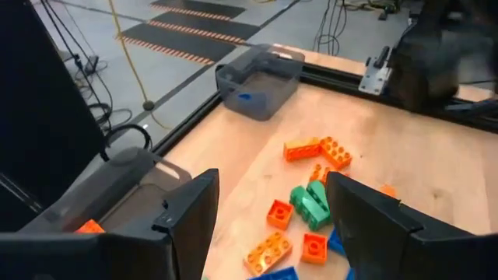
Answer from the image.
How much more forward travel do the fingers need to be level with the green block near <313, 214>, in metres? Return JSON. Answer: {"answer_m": 0.214}
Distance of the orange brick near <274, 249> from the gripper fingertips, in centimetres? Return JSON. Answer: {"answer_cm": 26.7}
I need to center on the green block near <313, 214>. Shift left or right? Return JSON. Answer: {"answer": "right"}
